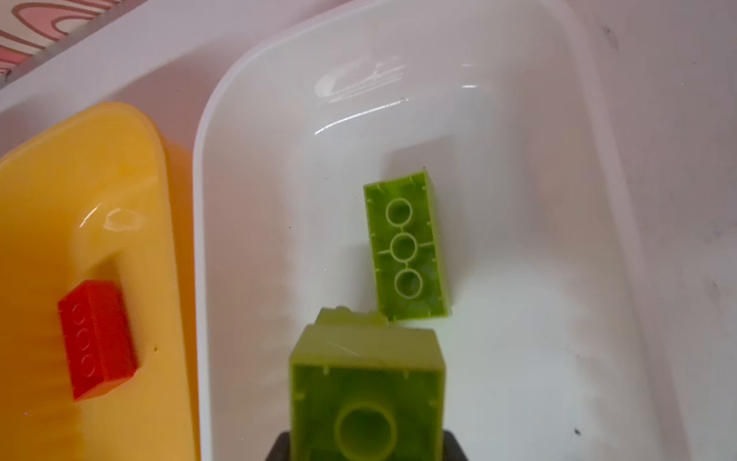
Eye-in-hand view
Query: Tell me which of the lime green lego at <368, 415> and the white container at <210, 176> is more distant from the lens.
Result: the white container
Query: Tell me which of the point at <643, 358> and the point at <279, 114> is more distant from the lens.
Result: the point at <279, 114>
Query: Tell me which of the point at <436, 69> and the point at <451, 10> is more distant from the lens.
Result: the point at <436, 69>
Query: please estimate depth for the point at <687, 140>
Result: roughly 6.8 in
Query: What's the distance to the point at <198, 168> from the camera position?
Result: roughly 6.9 in
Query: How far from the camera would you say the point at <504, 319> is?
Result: roughly 7.2 in
